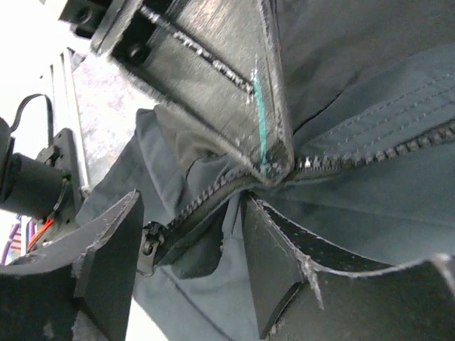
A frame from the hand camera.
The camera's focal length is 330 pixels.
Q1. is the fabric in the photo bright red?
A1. no, it's dark grey

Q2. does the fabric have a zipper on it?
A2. yes, it does

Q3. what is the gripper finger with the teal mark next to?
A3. it's right next to the zipper on the dark fabric.

